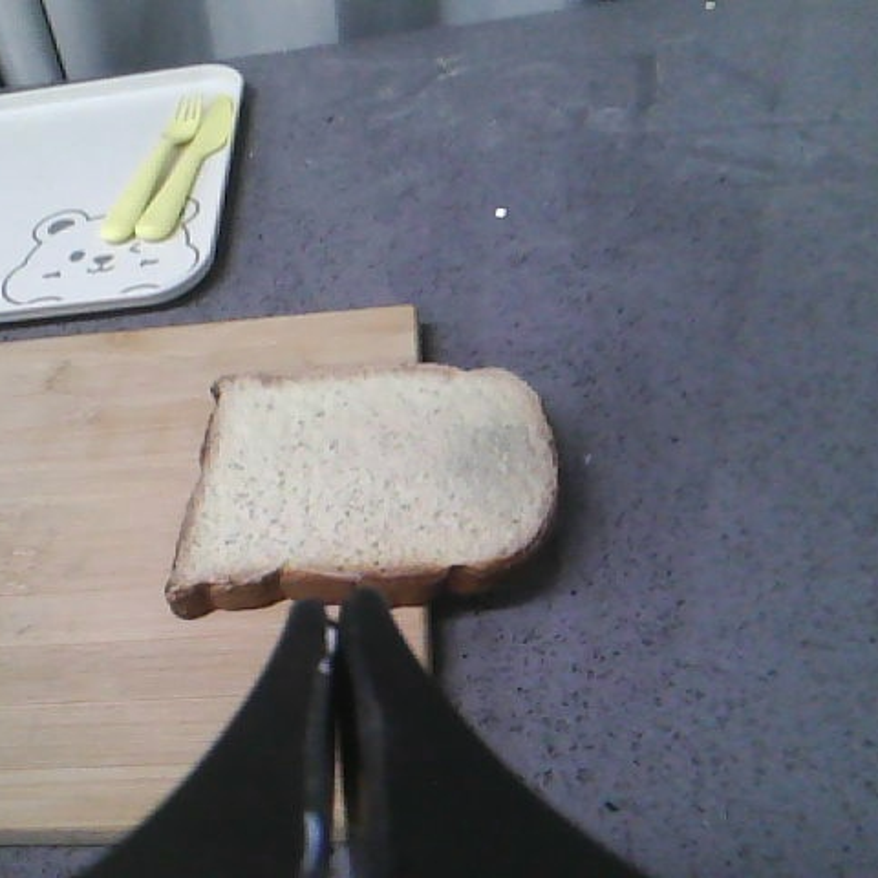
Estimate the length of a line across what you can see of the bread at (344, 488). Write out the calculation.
Real size ~ 13.5 cm
Edge pixels: (190, 498), (557, 476)
Size in pixels = sqrt((557 - 190)**2 + (498 - 476)**2) = 368 px
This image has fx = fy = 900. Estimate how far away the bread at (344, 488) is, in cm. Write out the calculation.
Distance = focal length * real size / size in pixels = 900 * 13.5 / 368 = 33.0 cm
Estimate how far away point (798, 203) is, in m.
0.453
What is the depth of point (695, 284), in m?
0.424
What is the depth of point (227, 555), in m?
0.321
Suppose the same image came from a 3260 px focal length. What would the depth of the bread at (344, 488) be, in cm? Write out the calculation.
Distance = focal length * real size / size in pixels = 3260 * 13.5 / 368 = 119.6 cm
